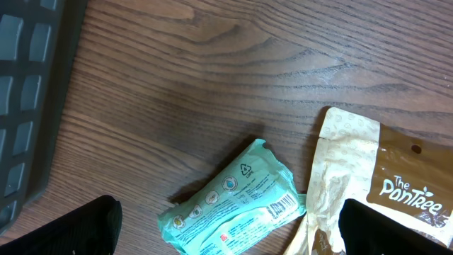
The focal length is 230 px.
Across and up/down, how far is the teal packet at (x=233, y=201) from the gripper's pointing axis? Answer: 0.6 cm to the right; 6.9 cm down.
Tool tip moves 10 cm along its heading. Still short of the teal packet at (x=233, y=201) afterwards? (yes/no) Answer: no
